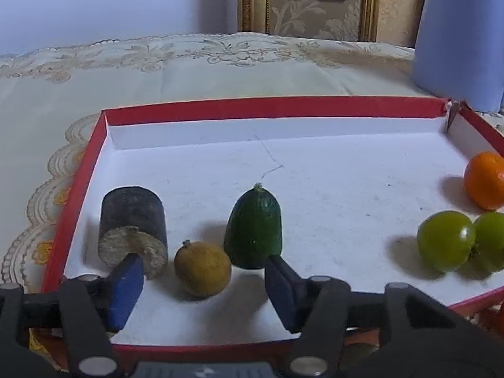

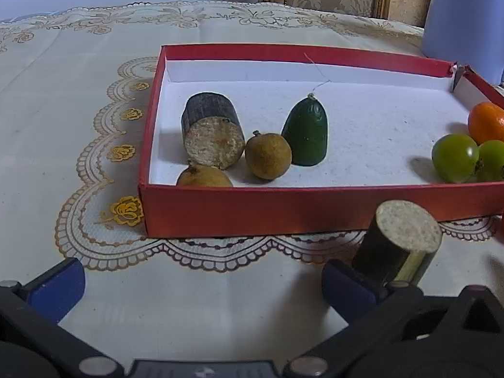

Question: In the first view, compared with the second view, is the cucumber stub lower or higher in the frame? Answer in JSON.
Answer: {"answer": "lower"}

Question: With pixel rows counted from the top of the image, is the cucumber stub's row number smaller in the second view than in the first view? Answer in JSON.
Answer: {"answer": "yes"}

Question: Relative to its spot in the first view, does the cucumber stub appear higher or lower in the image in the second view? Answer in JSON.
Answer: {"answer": "higher"}

